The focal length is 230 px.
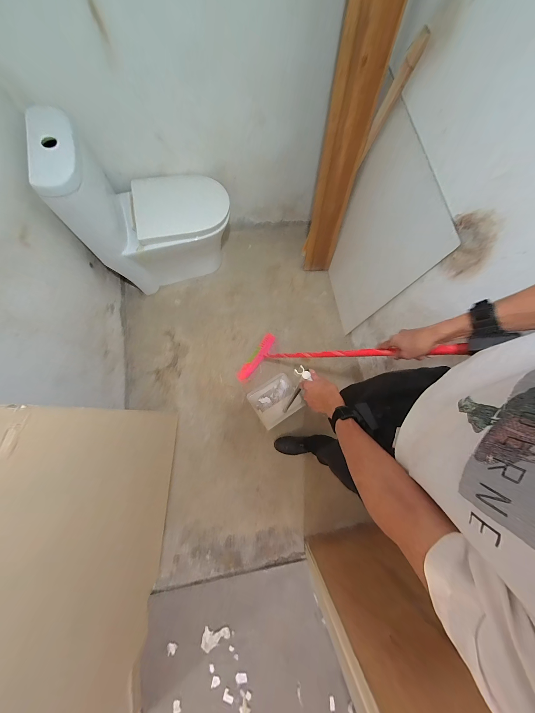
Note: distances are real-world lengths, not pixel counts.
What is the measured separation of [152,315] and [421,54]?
1.591 metres

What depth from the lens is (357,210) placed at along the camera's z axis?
1.195 meters

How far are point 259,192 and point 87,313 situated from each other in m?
1.196

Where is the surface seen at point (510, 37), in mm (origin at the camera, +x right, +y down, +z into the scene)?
(564, -742, 541)

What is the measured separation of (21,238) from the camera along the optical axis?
0.850 m

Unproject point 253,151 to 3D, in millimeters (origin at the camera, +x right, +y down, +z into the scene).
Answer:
(-72, -1062, 1211)

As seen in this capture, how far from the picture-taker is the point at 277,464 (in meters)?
1.305

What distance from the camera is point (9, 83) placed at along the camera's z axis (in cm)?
83.4

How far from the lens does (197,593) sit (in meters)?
1.184

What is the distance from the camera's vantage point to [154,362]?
139.9 cm

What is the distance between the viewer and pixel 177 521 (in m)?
1.246

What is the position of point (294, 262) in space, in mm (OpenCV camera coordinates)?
(202, -712, 1763)

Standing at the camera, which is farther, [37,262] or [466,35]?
[37,262]

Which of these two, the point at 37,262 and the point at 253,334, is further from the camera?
the point at 253,334

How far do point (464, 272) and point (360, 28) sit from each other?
78.6 cm

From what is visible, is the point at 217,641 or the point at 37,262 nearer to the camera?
the point at 37,262

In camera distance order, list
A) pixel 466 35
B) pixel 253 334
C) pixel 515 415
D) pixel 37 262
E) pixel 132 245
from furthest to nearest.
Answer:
pixel 253 334 → pixel 132 245 → pixel 37 262 → pixel 466 35 → pixel 515 415

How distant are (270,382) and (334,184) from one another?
120.5 centimetres

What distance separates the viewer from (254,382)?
1.413m

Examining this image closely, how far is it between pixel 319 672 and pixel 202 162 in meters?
2.641

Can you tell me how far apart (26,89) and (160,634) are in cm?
235.2

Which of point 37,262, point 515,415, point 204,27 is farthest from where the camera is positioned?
point 37,262

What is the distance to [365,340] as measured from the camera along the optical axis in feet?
4.264
